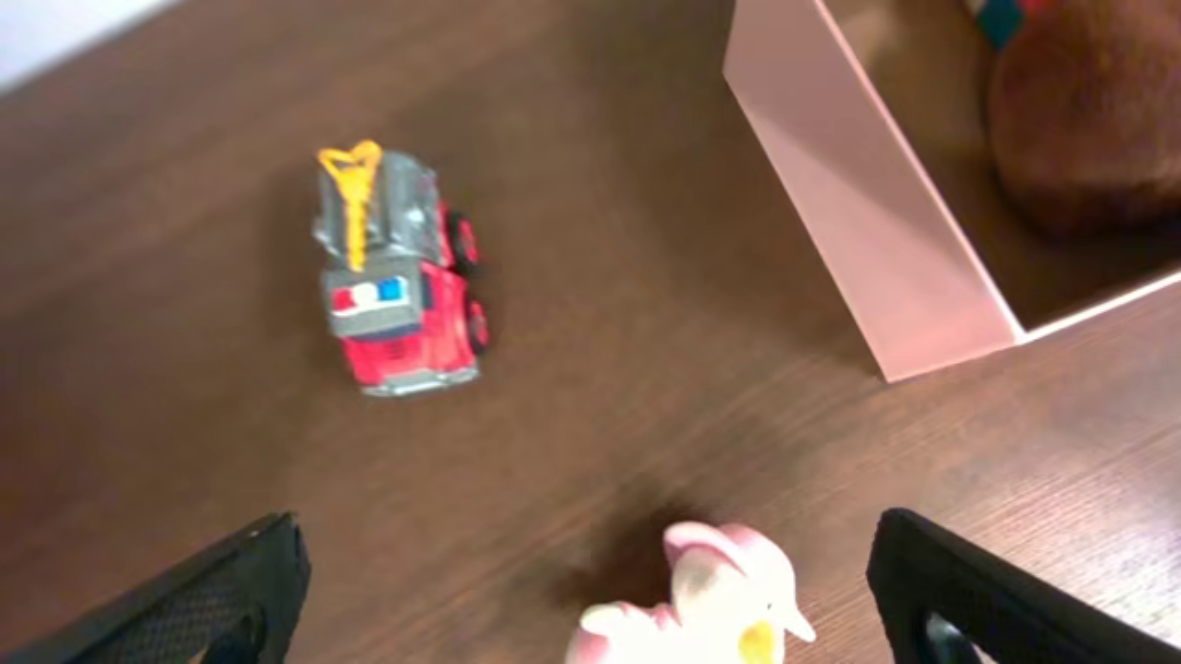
The red toy fire truck length? I need it in centimeters. Roughly is fine. Digits only. -> 11
Quick one: depth of the fuzzy brown plush animal? I need it in centimeters. Roughly is fine. Digits only. -> 24
